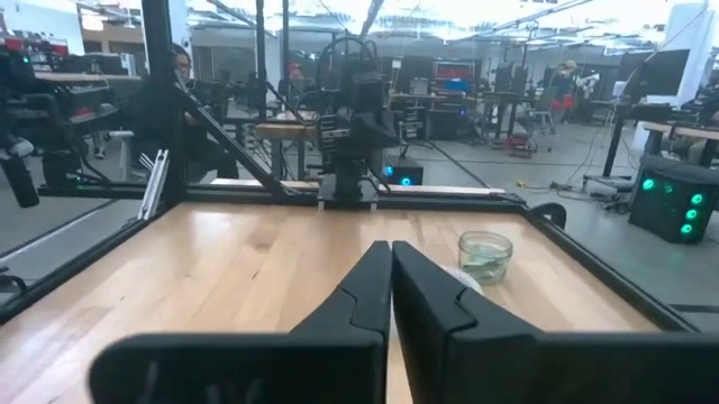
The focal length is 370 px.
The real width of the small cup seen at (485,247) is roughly 7 cm.
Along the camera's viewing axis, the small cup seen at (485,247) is 49 cm out.
